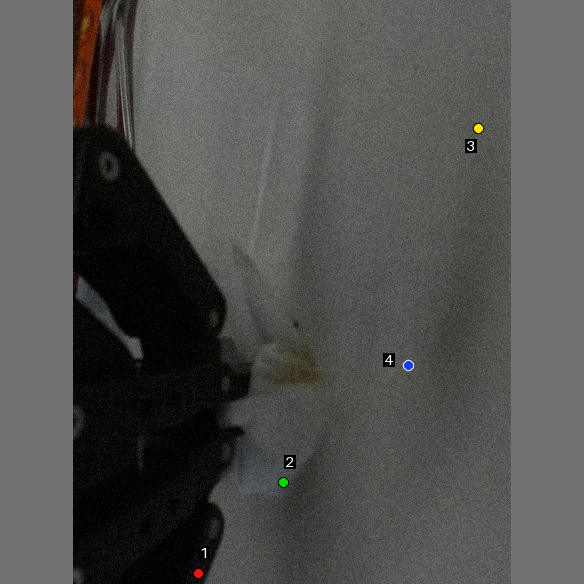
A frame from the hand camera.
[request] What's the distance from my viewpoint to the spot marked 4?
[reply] Roughly 14.1cm from the viewpoint.
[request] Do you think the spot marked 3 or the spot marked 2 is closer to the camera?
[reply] The spot marked 3, by the look of it.
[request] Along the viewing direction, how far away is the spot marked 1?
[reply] 11.2cm from the camera.
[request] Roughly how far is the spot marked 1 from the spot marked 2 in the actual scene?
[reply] Somewhere around 4.8cm.
